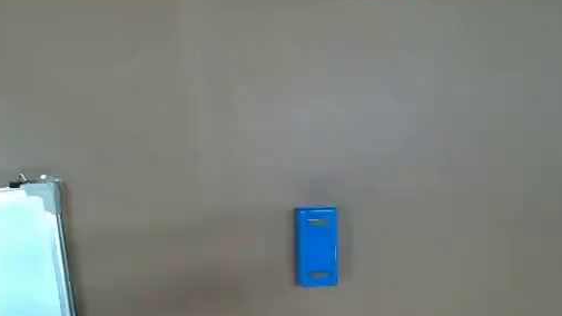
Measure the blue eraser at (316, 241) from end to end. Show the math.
True size ≈ 11.0 cm
Edge pixels: (316, 207), (316, 286)
Size in pixels = 286 - 207 = 79 px
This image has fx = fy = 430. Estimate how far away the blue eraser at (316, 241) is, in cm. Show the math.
Distance from the camera = focal length · true size / size in pixels = 430 · 11.0 / 79 = 59.9 cm
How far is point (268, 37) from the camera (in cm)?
59.0
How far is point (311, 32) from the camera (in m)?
0.588
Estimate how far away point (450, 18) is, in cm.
58.3
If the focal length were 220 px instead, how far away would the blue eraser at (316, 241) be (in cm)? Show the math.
Distance from the camera = focal length · true size / size in pixels = 220 · 11.0 / 79 = 30.6 cm
